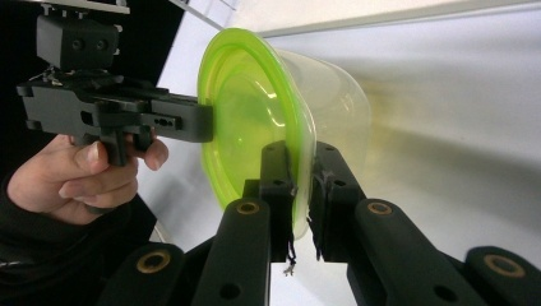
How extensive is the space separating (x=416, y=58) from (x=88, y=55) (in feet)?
0.75

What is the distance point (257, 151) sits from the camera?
143 millimetres

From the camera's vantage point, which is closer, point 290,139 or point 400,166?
point 290,139

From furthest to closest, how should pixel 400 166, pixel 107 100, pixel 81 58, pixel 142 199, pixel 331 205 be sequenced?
pixel 142 199, pixel 81 58, pixel 107 100, pixel 400 166, pixel 331 205

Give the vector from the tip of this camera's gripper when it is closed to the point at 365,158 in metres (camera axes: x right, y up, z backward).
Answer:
(0.051, 0.003, -0.060)

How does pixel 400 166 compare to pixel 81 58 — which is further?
pixel 81 58

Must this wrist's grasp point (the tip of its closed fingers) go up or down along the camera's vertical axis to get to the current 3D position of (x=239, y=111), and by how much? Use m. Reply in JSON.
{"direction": "up", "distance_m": 0.030}

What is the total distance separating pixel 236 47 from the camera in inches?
5.69

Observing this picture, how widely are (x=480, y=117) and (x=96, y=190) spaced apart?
0.27 meters

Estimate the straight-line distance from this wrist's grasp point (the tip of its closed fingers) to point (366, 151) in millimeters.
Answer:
79

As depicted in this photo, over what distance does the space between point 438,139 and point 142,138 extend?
8.14 inches

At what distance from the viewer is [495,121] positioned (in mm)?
131

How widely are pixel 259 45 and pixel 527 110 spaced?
12.3 cm

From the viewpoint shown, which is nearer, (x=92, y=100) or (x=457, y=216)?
(x=457, y=216)

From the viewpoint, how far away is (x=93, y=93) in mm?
194

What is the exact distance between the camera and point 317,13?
222mm

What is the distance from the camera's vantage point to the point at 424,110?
6.14 inches

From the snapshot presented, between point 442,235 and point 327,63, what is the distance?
141mm

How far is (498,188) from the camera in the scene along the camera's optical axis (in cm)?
12.4

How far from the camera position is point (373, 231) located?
6.1 centimetres

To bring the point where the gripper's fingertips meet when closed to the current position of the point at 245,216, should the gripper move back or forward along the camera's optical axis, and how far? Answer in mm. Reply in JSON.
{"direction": "back", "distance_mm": 45}

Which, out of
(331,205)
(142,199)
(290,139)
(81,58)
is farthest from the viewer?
(142,199)

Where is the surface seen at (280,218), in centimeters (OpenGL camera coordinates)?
(0.3, -1.8, -7.6)

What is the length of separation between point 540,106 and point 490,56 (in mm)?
34

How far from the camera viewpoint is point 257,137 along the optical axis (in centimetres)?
14.3

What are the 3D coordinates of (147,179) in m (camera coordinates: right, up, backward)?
(-0.190, -0.041, -0.430)

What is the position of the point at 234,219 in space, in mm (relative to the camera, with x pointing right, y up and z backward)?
(-9, -16, -66)
